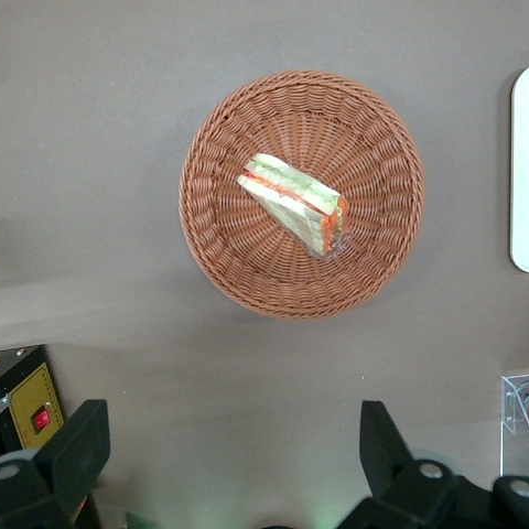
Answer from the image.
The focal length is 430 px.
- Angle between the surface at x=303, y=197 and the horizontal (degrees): 47
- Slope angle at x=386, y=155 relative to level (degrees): 58
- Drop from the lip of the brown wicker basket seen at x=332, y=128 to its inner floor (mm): 48
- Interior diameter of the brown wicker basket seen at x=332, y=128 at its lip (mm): 274
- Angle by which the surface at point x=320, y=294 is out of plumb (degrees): 35
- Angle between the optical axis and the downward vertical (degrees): 12
